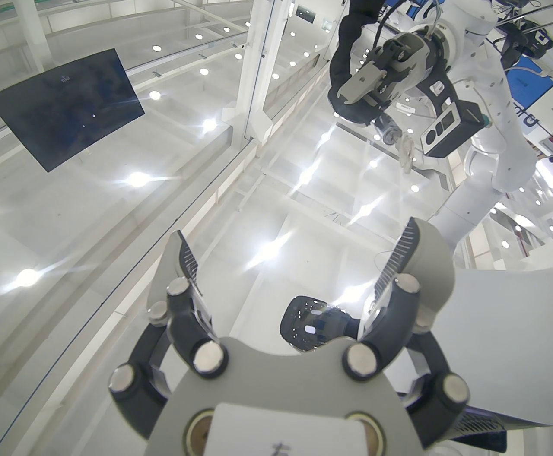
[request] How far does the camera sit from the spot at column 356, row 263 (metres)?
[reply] 4.435 m.
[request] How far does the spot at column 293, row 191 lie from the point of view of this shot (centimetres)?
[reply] 502.4 cm.
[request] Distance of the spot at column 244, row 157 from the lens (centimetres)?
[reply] 489.5 cm.
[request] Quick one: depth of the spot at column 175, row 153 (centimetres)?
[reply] 441.1 cm.
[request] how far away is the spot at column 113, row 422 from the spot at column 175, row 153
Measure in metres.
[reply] 4.685 m.
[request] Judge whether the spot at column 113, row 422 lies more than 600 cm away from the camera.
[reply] No.
